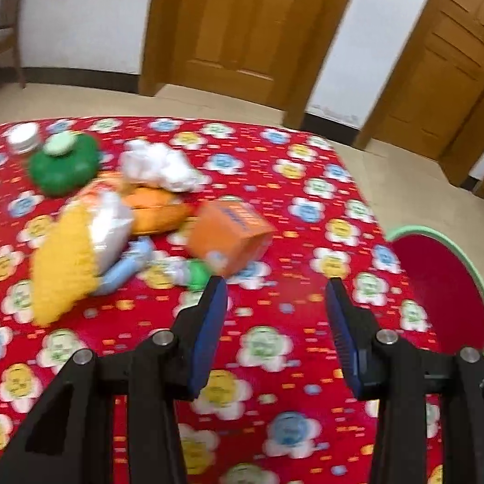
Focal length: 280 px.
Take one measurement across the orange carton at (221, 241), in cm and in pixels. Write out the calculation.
Real span ≈ 6.0 cm
Opposite edges: (205, 262), (251, 206)
Span in pixels = sqrt((251 - 205)^2 + (262 - 206)^2) = 72 px
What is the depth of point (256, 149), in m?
0.38
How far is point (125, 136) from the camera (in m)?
0.32
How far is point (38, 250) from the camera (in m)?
0.17
